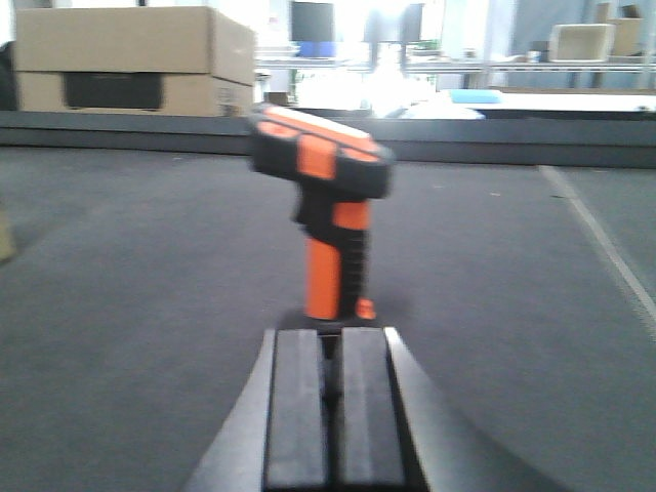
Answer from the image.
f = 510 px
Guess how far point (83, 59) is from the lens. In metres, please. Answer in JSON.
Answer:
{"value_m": 1.129}
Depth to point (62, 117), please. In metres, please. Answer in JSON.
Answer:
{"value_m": 1.155}
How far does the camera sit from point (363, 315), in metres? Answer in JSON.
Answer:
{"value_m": 0.419}
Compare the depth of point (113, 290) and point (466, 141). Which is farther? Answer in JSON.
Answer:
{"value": "point (466, 141)"}
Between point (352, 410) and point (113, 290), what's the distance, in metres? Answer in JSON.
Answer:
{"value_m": 0.476}
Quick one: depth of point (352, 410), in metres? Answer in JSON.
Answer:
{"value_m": 0.092}
